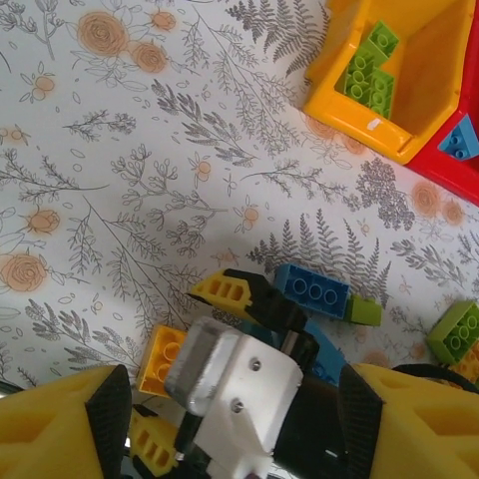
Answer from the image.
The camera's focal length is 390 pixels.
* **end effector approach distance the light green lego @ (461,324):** 9.8 inches
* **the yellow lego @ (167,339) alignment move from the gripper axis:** 1.8 inches to the left, 4.7 inches down
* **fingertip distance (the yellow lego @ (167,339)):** 8.0 inches
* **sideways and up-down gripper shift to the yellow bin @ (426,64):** 7.9 inches to the right, 2.4 inches up
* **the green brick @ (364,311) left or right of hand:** right
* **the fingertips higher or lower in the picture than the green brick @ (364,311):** lower
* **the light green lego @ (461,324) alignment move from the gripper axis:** 9.3 inches to the right, 7.0 inches down
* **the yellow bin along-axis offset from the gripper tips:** 14.3 inches
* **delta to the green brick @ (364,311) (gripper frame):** 4.6 inches to the right, 5.2 inches down, 8.2 inches forward
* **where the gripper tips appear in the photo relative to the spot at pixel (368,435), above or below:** above
